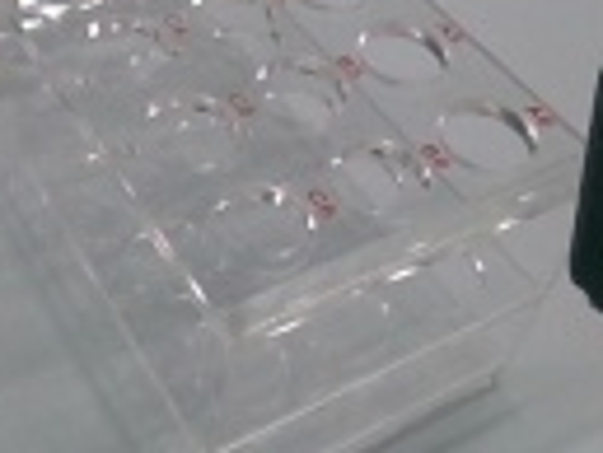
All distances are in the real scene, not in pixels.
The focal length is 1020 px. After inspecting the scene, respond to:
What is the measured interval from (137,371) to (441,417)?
0.066 m

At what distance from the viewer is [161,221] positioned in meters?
0.163

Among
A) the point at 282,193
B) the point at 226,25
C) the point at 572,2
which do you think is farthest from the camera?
the point at 572,2

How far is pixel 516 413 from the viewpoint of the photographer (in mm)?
236

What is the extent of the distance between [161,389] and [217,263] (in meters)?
0.036

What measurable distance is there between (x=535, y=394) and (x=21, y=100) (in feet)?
0.426

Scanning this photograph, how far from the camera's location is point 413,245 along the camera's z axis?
0.168 m

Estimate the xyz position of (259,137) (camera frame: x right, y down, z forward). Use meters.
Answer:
(-0.008, -0.016, 0.180)

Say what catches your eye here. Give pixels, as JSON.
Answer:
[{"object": "clear rack", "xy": [245, 189]}]

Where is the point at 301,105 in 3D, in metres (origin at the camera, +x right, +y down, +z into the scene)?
(0.000, -0.022, 0.186)

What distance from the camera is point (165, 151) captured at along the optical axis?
0.569ft

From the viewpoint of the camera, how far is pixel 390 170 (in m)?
0.179

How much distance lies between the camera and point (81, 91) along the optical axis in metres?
0.178

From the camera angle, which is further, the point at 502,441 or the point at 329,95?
the point at 502,441

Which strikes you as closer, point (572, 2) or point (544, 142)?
point (544, 142)

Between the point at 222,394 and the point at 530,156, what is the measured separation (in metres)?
0.068

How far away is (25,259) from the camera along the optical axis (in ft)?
0.779

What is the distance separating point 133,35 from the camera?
0.190 metres
